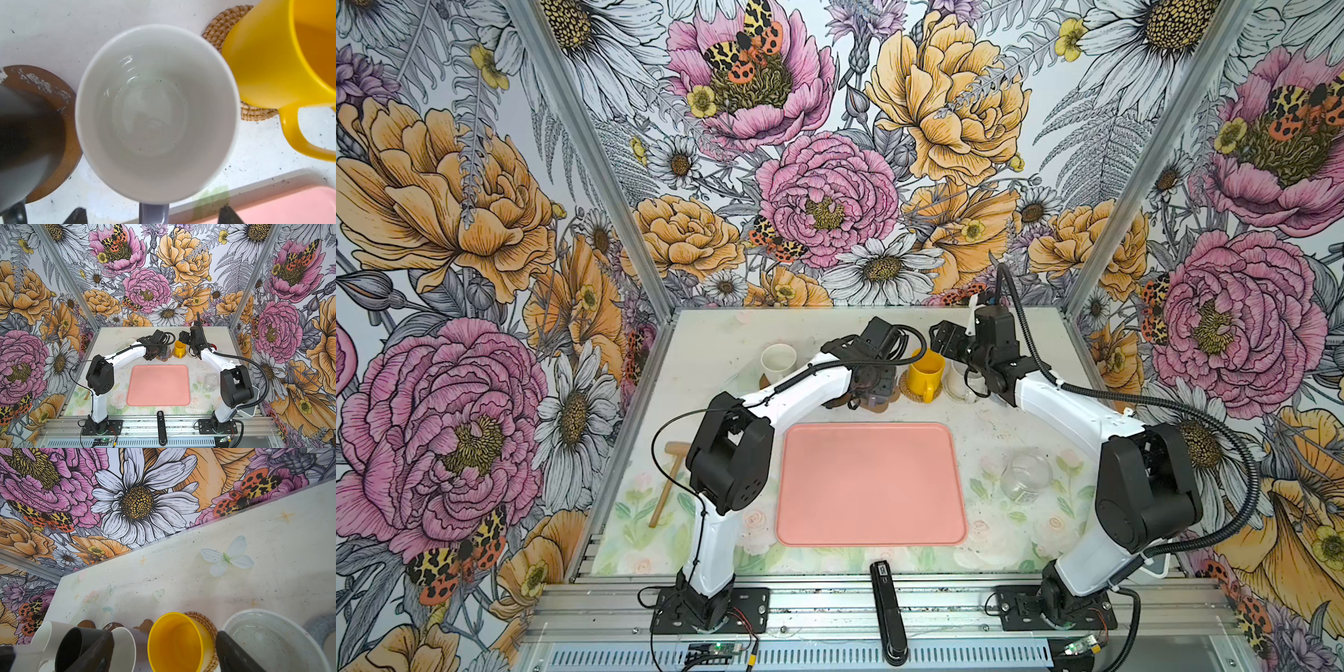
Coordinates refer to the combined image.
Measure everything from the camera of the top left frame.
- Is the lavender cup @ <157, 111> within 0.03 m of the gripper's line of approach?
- yep
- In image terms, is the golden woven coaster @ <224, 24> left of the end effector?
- nope
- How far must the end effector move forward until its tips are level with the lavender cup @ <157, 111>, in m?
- ~0.112 m
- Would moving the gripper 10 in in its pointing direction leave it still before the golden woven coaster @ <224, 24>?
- nope
